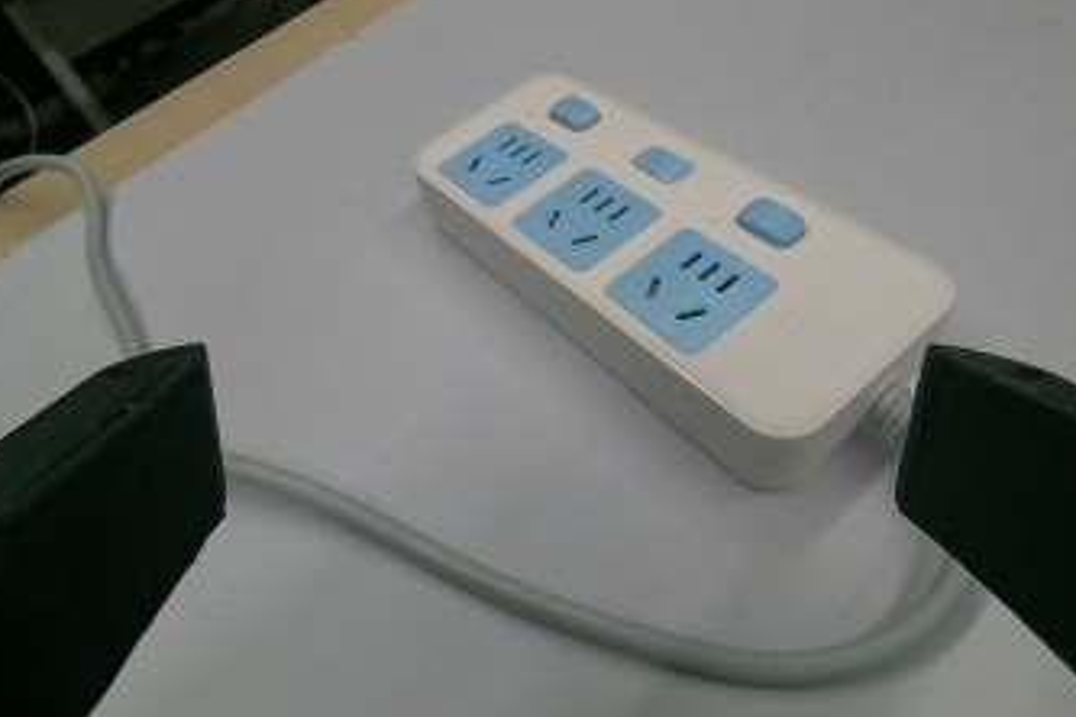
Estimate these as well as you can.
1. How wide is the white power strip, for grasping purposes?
0.073 metres.
